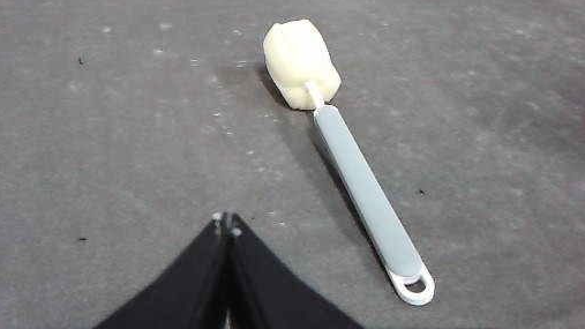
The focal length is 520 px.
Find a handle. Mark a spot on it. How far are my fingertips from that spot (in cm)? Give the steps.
Where the fingertips would meet: pixel (231, 252), depth: about 12.3 cm
Handle: pixel (406, 269), depth: about 27.7 cm
Ahead = object depth - fingertip depth = 27.7 - 12.3 = 15.4 cm
Right of the fingertips: about 9.4 cm
Down from the fingertips: about 4.6 cm
Total distance = sqrt(ahead^2 + right^2 + down^2) = sqrt(15.4^2 + 9.4^2 + 4.6^2) = 18.6 cm
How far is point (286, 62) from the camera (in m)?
0.427
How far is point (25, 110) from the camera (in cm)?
41.9
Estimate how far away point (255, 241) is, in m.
0.112
